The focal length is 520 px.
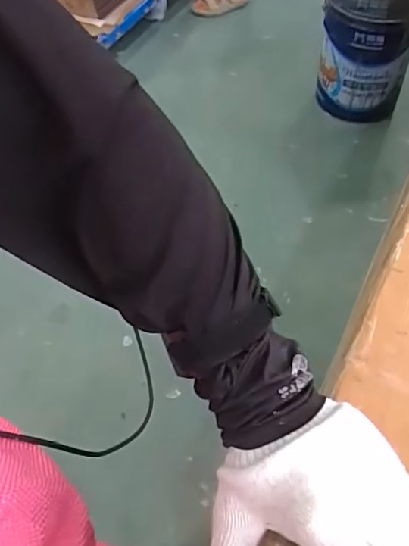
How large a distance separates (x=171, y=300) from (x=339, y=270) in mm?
1235

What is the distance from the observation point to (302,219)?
1420 millimetres

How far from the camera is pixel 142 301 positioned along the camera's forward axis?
299 mm

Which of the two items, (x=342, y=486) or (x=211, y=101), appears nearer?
(x=342, y=486)

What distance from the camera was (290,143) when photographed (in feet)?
5.360

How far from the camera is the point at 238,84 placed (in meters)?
1.705

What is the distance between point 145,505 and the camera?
42.85 inches

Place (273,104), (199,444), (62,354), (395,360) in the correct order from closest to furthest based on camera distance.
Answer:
1. (395,360)
2. (199,444)
3. (62,354)
4. (273,104)

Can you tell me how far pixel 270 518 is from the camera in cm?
30.2

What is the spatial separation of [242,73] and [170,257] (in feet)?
5.161

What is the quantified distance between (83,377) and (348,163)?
96.2cm

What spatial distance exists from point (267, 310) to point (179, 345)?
0.193 ft

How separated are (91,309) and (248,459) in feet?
3.478

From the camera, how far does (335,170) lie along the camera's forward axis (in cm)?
156.0

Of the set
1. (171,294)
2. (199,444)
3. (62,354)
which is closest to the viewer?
(171,294)

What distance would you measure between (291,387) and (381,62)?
1243 millimetres

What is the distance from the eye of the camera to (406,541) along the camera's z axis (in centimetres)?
29.0

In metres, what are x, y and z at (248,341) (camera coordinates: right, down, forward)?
(0.026, 0.041, 0.313)

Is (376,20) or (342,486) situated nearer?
(342,486)

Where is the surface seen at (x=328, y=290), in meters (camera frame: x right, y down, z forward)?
(0.361, 0.050, 1.501)

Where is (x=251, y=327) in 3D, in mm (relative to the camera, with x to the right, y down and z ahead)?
(29, 32, 315)

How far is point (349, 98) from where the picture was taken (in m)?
1.448

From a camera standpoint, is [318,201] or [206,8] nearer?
[318,201]
